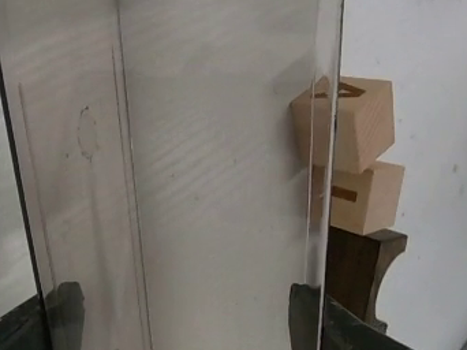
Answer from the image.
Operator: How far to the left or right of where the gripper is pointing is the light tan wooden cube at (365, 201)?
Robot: right 7.8 cm
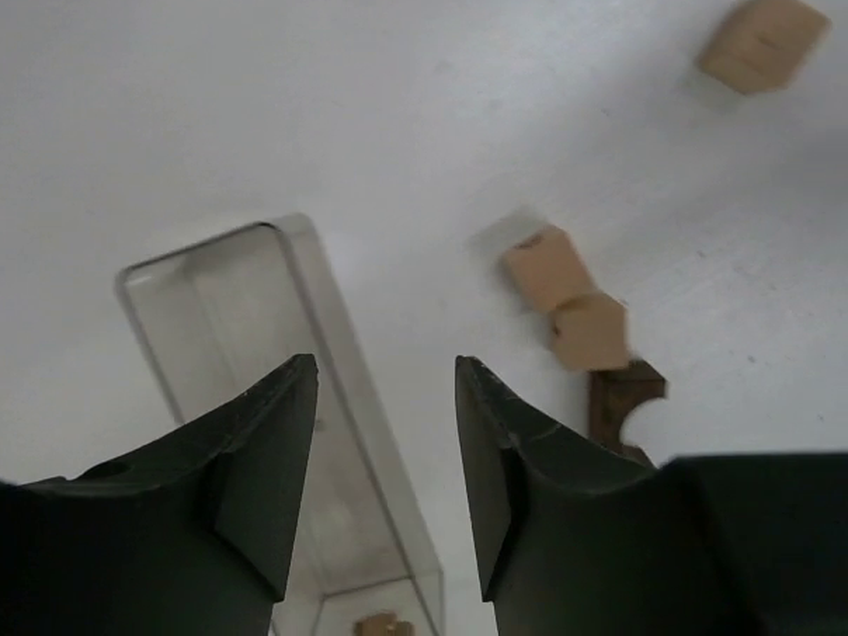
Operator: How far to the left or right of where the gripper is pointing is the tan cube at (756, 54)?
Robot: right 15.1 cm
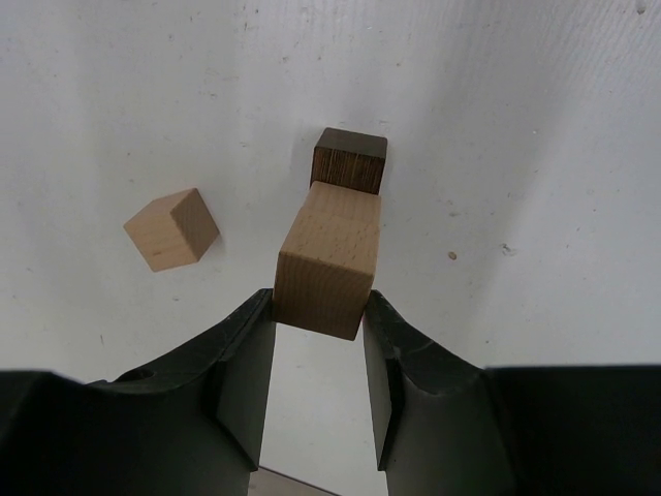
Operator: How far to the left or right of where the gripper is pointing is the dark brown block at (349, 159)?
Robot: right 1.3 cm
